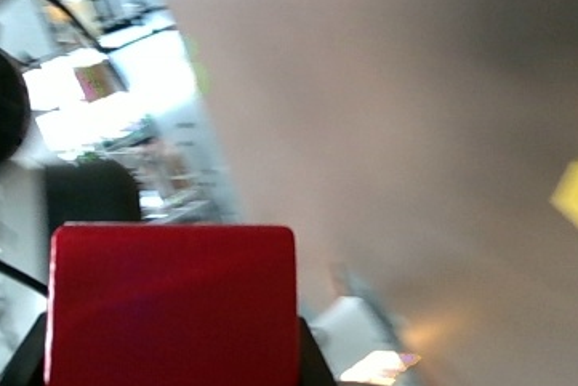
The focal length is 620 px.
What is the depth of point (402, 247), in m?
0.80
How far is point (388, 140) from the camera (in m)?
0.72
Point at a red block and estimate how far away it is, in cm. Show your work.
Pixel: (172, 335)
Edges: (46, 356), (298, 359)
Size in the image = √((298 - 46)² + (359 - 356)²) = 252 px
True size ≈ 4.8 cm
Depth = focal length · true size / size in the image = 620 · 4.8 / 252 = 11.8 cm
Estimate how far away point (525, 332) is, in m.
0.61
